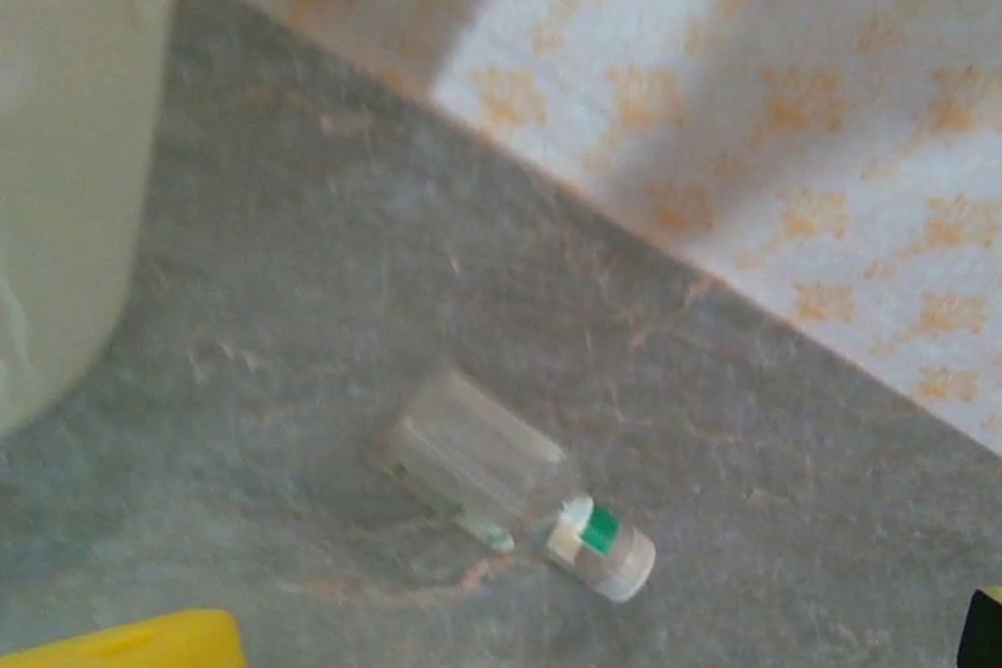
Should the operator aim the camera further left or right to push the orange-patterned wallpaper out of the frame sooner?
[A] right [B] left
Answer: [B] left
As a shutter curtain closes across the frame starting from the left, which is hidden last, the white cap located at (x=632, y=571) or the bottle located at (x=472, y=457)?
[A] the white cap [B] the bottle
Answer: [A] the white cap
Which way, right or left in the camera view, would the orange-patterned wallpaper need to slide to close the horizontal gap with the bottle located at (x=472, y=457)?
[A] right [B] left
Answer: [B] left
Reading the picture as a north-up map, is the orange-patterned wallpaper further north than the white cap located at (x=632, y=571)?
[A] yes [B] no
Answer: [A] yes
